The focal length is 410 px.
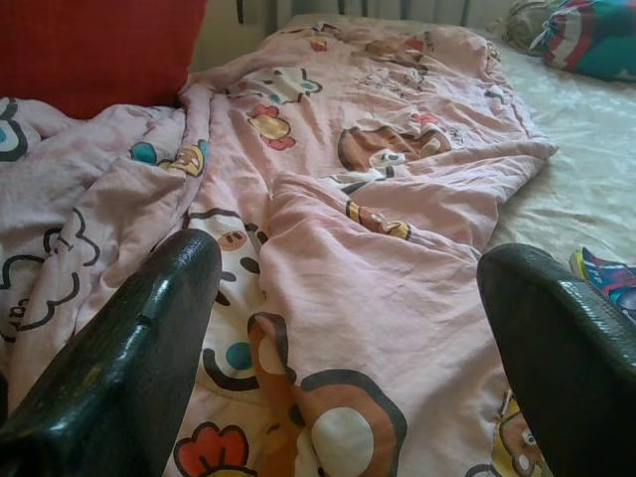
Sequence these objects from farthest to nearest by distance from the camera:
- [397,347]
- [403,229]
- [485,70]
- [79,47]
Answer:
[485,70]
[79,47]
[403,229]
[397,347]

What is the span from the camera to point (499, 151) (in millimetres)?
583

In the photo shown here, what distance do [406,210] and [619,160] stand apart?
496mm

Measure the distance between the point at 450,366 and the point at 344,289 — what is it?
0.099 meters

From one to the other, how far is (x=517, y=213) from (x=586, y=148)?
303mm

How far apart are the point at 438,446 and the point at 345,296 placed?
12.4cm

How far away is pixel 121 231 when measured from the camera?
38.9 centimetres

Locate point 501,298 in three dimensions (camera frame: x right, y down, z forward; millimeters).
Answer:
(43, 14, 90)

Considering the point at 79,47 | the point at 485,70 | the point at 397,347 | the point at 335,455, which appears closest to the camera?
the point at 335,455

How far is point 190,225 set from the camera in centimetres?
43.0

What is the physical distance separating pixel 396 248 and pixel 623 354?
0.320 metres

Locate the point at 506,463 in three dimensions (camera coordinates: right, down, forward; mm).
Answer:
(140, 165, 287)

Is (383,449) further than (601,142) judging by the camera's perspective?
No

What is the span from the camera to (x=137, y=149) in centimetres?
43.3

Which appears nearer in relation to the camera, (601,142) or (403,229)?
(403,229)

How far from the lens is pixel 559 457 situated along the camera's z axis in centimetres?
7.1

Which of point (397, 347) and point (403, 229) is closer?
point (397, 347)

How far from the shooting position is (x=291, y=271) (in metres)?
0.335

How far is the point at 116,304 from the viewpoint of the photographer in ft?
0.221

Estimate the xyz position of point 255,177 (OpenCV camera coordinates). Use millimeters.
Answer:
(-78, -79, 515)

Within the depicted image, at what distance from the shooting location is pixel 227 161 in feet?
1.700

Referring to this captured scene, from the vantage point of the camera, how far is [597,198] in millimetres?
584
